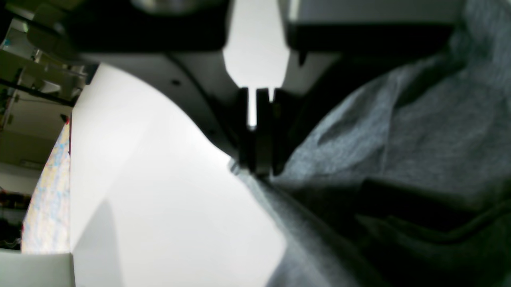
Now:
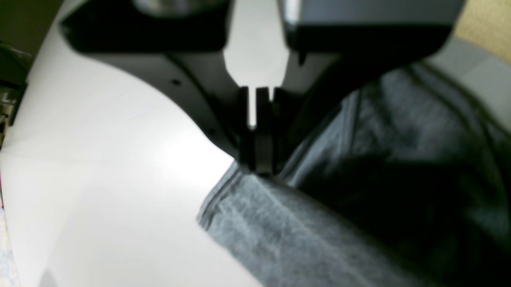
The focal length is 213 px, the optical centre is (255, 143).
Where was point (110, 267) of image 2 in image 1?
[156, 190]
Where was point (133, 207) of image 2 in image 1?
[181, 141]
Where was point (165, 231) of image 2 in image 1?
[205, 160]
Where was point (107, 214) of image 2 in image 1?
[160, 147]
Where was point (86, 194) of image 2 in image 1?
[144, 131]
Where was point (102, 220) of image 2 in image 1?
[155, 152]
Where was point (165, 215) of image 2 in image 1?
[207, 146]
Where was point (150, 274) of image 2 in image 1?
[188, 195]
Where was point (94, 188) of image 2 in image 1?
[152, 127]
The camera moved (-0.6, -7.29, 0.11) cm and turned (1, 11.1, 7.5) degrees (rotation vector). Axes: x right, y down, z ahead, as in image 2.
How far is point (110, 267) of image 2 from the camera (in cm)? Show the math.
Same point in image 1: (156, 190)
Lens distortion: small
Corrected for the turn = (156, 190) rotated by (-1, -11.1, -7.5) degrees = (108, 217)
Parallax in y = 217 - 267 = -50 px
Pixels from centre = 217 - 143 = 74 px
Depth = (focal length · move down - pixels from centre · move ahead) / parallax = (213 · (-7.29) - 74 · 0.11) / (-50) = (-1552.77 - 8.14) / (-50) = -1560.91 / (-50) = 31.2 cm
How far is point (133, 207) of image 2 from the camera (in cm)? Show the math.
Same point in image 1: (181, 141)
Lens distortion: small
Corrected for the turn = (181, 141) rotated by (-1, -11.1, -7.5) degrees = (131, 158)
Parallax in y = 158 - 207 = -49 px
Pixels from centre = 158 - 143 = 15 px
Depth = (focal length · move down - pixels from centre · move ahead) / parallax = (213 · (-7.29) - 15 · 0.11) / (-49) = (-1552.77 - 1.65) / (-49) = -1554.42 / (-49) = 31.7 cm
